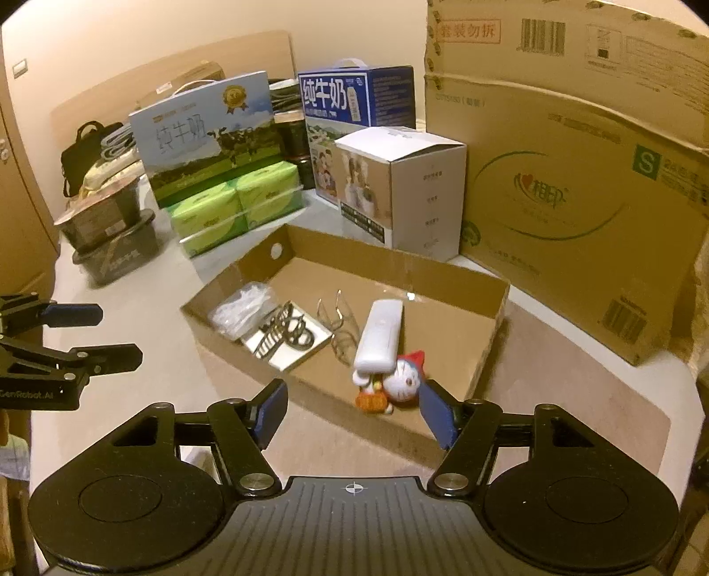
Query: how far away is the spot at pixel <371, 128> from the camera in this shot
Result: 0.438 metres.
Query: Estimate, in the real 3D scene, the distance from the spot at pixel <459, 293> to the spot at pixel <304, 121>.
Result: 0.496 metres.
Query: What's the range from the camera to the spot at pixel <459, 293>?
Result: 0.401 metres.
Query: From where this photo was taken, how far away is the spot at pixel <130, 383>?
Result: 0.371 metres.
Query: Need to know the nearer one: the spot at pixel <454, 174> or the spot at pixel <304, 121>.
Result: The spot at pixel <454, 174>.
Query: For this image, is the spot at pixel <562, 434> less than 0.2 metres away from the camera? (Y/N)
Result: Y.
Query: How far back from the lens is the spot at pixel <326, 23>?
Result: 1.172 metres.
